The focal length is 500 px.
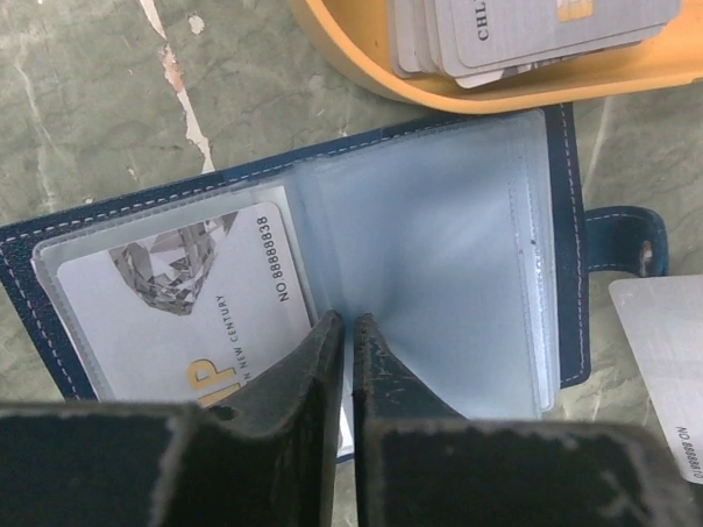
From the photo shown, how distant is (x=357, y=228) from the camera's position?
135 millimetres

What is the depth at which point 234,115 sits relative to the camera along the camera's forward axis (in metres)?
0.130

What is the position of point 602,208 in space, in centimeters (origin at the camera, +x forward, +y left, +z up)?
(16.0, -8.1, 1.8)

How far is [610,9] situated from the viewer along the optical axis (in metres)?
0.107

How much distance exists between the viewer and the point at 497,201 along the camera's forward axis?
139mm

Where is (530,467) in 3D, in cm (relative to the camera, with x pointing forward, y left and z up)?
(3.1, -1.1, -1.3)

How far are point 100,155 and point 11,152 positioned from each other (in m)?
0.020

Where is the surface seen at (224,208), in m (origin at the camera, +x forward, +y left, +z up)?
(0.129, 0.032, 0.014)

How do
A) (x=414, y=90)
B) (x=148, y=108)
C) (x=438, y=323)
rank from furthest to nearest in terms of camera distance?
(x=438, y=323) → (x=148, y=108) → (x=414, y=90)

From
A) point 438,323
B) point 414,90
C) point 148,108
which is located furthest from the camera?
point 438,323

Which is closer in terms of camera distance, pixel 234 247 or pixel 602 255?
pixel 234 247

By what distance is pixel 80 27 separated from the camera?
0.118 metres

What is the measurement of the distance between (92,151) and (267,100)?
45 mm

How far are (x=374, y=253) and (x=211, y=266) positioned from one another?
0.043 m

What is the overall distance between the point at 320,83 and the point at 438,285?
64 mm

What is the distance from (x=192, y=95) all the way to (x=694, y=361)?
14.5 cm

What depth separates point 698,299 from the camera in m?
0.115

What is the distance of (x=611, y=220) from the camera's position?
0.520 ft

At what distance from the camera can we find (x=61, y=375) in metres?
0.139

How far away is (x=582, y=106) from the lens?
0.484ft

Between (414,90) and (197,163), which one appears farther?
(197,163)

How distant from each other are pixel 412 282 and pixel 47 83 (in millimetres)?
103

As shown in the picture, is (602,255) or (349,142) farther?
(602,255)
